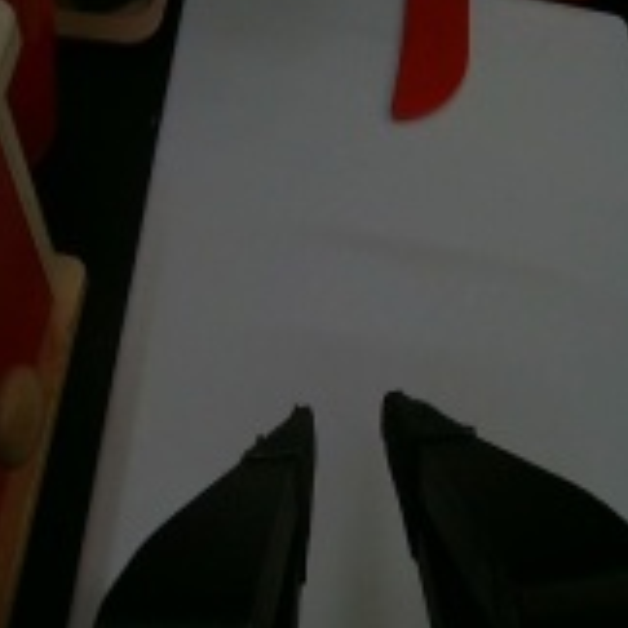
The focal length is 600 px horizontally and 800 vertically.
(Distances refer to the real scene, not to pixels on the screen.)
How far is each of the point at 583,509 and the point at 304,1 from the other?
0.301m

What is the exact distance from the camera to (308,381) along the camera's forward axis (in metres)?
0.250

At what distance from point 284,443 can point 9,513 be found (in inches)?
5.56

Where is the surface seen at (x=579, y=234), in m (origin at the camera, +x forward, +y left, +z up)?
(0.295, -0.134, 0.030)

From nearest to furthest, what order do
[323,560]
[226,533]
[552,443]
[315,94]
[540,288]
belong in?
1. [226,533]
2. [323,560]
3. [552,443]
4. [540,288]
5. [315,94]

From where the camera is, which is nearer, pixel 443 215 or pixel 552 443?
pixel 552 443

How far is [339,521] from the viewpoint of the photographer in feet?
0.751

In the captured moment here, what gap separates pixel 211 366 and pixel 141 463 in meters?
0.040

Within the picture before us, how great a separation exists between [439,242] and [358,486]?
101 millimetres

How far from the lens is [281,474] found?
105 millimetres

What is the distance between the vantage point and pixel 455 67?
1.077 ft

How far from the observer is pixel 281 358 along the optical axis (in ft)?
0.830

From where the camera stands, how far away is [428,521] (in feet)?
0.370

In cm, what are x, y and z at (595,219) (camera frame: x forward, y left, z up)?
(30.0, -14.4, 3.6)

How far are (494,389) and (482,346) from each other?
1.6 centimetres

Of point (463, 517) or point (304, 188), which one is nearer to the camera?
point (463, 517)

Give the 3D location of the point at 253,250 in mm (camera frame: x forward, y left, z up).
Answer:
(272, 27, 22)

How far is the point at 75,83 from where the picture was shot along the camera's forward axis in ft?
0.984

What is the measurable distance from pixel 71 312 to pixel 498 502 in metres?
0.200

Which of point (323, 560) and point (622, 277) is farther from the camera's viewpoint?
point (622, 277)

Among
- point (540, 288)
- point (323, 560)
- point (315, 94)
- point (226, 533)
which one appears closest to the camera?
point (226, 533)

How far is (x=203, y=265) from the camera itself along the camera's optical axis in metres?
0.267

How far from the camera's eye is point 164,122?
296 mm
